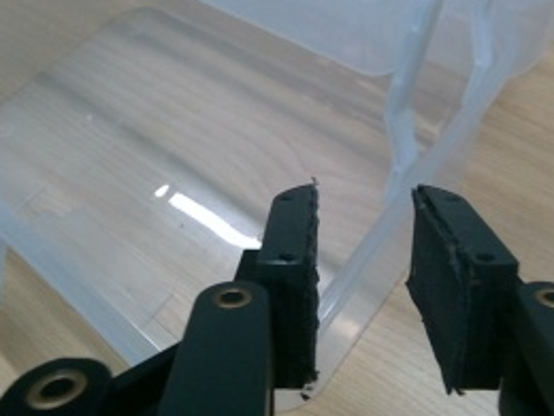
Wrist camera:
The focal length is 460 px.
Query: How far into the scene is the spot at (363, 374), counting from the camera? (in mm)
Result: The camera is 214mm from the spot at (363, 374).
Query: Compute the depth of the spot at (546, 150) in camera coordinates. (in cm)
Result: That's 25.4cm.
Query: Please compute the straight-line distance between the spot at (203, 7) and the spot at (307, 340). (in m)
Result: Around 0.355m, point to point.
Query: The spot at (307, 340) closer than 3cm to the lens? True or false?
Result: False
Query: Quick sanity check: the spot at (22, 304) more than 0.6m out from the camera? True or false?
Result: False
